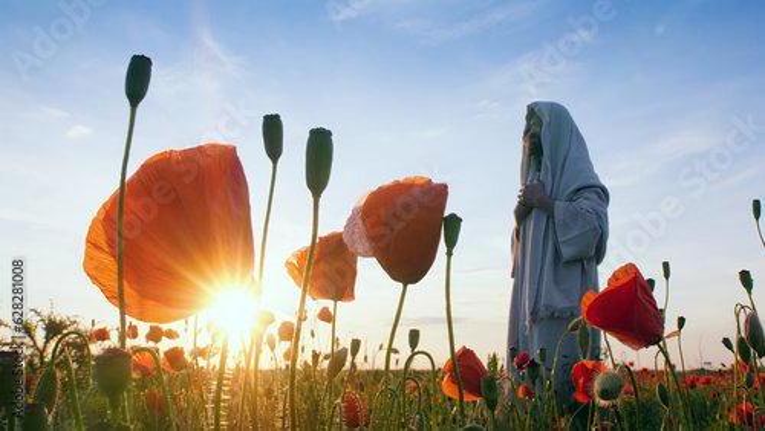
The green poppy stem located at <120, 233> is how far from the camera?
About 8.6 in.
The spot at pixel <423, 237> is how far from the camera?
About 12.1 in.
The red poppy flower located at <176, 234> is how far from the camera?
About 10.3 in.
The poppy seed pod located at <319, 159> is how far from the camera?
About 10.2 in.
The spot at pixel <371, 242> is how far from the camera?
About 12.1 in.
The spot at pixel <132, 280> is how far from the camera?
About 10.5 in.
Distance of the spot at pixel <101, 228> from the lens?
About 10.7 in.
